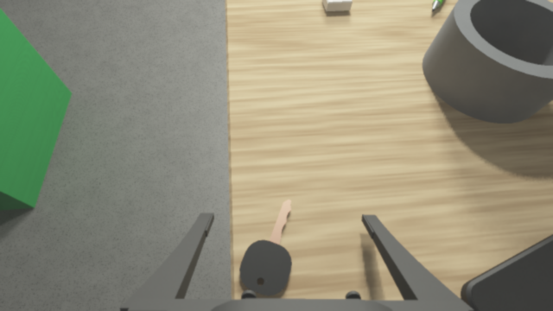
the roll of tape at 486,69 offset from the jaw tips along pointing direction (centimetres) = 4.9
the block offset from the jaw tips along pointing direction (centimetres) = 15.7
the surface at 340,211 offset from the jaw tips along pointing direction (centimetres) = 0.9
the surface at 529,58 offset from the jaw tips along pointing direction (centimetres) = 10.1
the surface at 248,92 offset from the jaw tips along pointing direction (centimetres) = 7.9
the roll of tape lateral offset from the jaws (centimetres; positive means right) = +13.6
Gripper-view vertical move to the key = down
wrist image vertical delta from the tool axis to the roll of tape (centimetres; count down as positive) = -8.3
